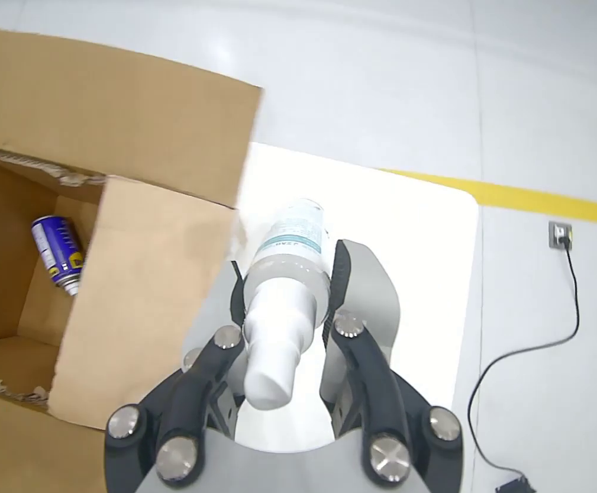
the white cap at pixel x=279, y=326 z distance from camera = 9.4 cm.
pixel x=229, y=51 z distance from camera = 117.8 cm.
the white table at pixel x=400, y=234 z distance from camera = 47.4 cm.
